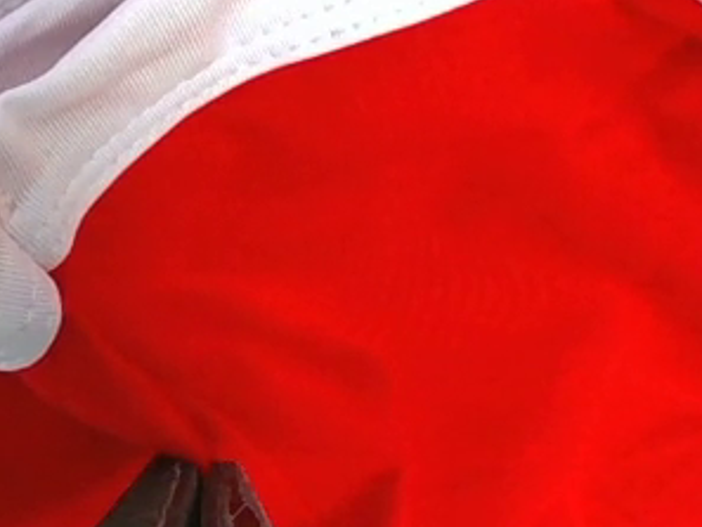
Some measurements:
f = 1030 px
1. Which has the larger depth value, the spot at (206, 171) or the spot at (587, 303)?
spot at (587, 303)
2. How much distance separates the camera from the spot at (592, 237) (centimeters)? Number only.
17.4
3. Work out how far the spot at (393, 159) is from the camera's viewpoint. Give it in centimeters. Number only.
14.9
